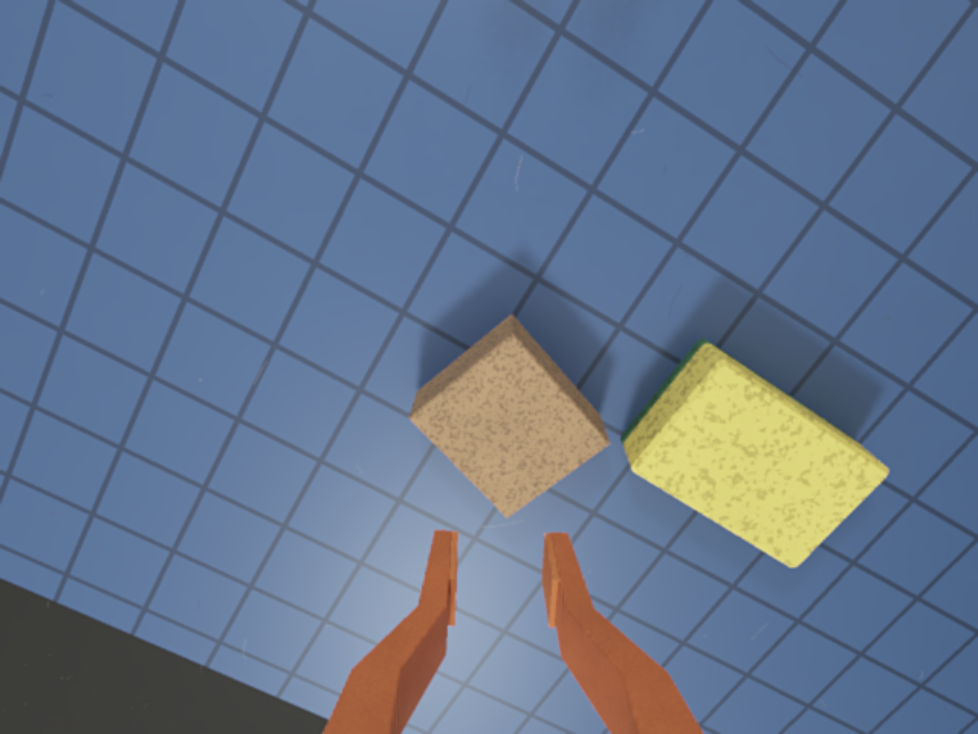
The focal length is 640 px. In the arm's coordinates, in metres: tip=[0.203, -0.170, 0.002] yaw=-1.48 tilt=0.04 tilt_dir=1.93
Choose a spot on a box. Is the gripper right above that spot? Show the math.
Box: pixel (509, 418)
Spot straight below the gripper: (499, 407)
Error right in the image ≈ 0.005 m
Error up in the image ≈ -0.005 m
Image right, in the arm's axes = (cos(yaw), sin(yaw)) = (cos(-1.48), sin(-1.48)) = (0.091, -0.996)
Image up, in the arm's axes = (-sin(yaw), cos(yaw)) = (0.996, 0.091)
Move = error right · image right + error up · image up = 0.005 · (0.091, -0.996) + (-0.005) · (0.996, 0.091) = (-0.005, -0.005) m
Target = tip + move = (0.203, -0.170) + (-0.005, -0.005) = (0.198, -0.175) m
Length of the move = √((-0.005)² + (-0.005)²) = 0.007 m
Lined up (within 0.02 m)? 0.007 < 0.02, so yes
